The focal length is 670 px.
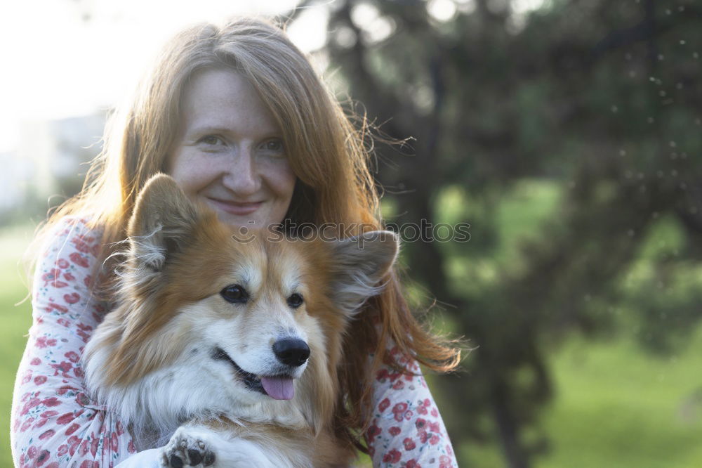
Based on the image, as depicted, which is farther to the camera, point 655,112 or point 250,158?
point 655,112

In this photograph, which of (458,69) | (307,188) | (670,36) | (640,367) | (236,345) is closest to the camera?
(236,345)

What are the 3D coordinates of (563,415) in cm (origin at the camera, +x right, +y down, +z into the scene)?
(247, 211, 781)

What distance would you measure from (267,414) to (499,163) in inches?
126

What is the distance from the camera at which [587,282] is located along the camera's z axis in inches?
191

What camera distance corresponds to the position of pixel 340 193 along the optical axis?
8.31ft

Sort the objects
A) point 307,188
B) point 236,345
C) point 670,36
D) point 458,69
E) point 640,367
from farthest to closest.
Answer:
point 640,367
point 458,69
point 670,36
point 307,188
point 236,345

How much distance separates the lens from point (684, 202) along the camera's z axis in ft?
14.0

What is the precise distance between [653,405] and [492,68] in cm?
542

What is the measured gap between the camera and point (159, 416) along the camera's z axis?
2.13 m

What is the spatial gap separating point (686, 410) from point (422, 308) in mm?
2714

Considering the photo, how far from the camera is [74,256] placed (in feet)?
7.32

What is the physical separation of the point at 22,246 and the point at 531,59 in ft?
23.0

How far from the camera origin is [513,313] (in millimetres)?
5102

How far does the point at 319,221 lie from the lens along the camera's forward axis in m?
2.64

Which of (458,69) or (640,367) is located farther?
(640,367)

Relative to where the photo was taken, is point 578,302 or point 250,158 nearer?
point 250,158

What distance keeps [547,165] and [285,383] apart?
10.4ft

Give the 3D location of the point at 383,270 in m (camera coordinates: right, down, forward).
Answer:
(0.12, 0.13, 2.42)

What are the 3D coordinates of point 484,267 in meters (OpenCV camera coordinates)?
(1.01, 0.25, 5.12)

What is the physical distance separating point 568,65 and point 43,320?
3.69 meters

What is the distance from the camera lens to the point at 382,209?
174 inches

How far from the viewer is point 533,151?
4.71m
